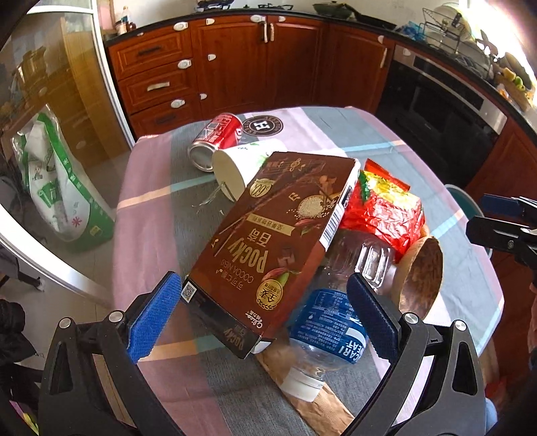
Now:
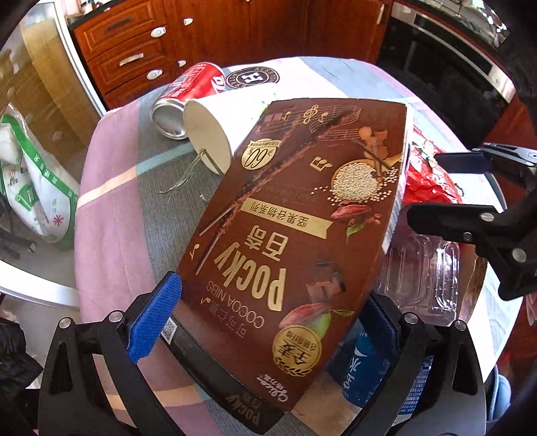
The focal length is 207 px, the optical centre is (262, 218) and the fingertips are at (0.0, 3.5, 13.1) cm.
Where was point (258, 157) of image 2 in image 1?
[260, 190]
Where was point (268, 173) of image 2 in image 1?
[264, 200]
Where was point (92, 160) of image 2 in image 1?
[132, 175]
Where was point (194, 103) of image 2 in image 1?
[222, 152]
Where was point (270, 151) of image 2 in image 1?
[267, 187]
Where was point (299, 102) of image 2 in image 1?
[290, 154]
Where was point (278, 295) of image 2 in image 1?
[262, 264]
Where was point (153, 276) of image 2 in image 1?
[179, 260]
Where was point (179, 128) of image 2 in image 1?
[209, 164]
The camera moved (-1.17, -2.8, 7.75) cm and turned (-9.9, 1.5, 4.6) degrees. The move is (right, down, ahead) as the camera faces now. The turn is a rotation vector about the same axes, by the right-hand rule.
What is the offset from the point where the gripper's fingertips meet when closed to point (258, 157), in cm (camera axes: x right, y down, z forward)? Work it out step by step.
Match in image 1: (260, 190)
Lens distortion: small
With the camera's turn undone = (260, 190) rotated by (9.9, -1.5, -4.6) degrees = (251, 153)
Parallax in x = 251 - 258 = -7 px, too small to triangulate
Estimated depth ≈ 12.3 cm
Right of the camera = (x - centre x) · depth / focal length = (258 - 262) · 12.3 / 207 = -0.2 cm
Down from the camera = (y - centre y) · depth / focal length = (157 - 218) · 12.3 / 207 = -3.6 cm
From the fingertips = (right, down, depth) - fingertips = (-0.2, -3.6, 12.3) - (0.0, 3.5, 13.1) = (-0.2, -7.1, -0.8) cm
Between the fingers? no
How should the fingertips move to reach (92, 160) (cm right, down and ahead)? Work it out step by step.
Match in image 1: (132, 175)
Lens distortion: too large to triangulate
Estimated depth ≈ 19.6 cm
Right of the camera ≈ -22.5 cm
Down from the camera ≈ -7.7 cm
From the fingertips = (right, down, depth) - fingertips = (-22.5, -7.7, 19.6) - (0.0, 3.5, 13.1) = (-22.5, -11.2, 6.5) cm
Between the fingers? no
